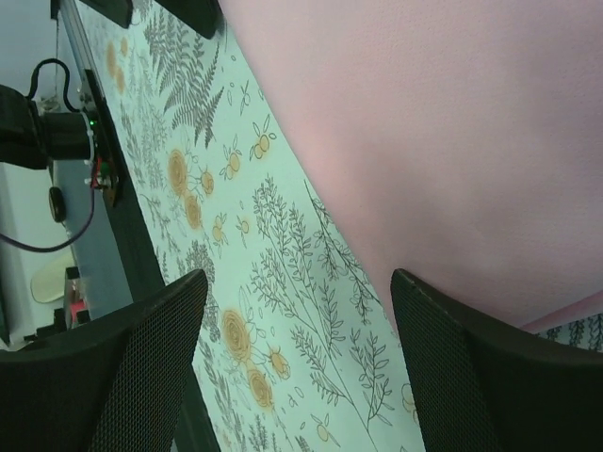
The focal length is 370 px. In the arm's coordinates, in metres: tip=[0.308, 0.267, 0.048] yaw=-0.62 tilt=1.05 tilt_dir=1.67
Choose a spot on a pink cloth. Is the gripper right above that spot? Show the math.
Pink cloth: pixel (440, 121)
Spot straight below the gripper: (356, 263)
Gap right in the image ≈ 0.046 m
Gap up in the image ≈ 0.058 m
Image right, in the arm's axes = (cos(yaw), sin(yaw)) = (cos(-0.62), sin(-0.62)) = (0.814, -0.581)
Image up, in the arm's axes = (-sin(yaw), cos(yaw)) = (0.581, 0.814)
Move = gap right × image right + gap up × image up = 0.046 × (0.814, -0.581) + 0.058 × (0.581, 0.814) = (0.071, 0.020) m
Target = tip + move = (0.308, 0.267) + (0.071, 0.020) = (0.379, 0.287) m
Distance to move = √(0.071² + 0.020²) = 0.074 m
Lined up (within 0.02 m)? 0.074 ≥ 0.02, so no
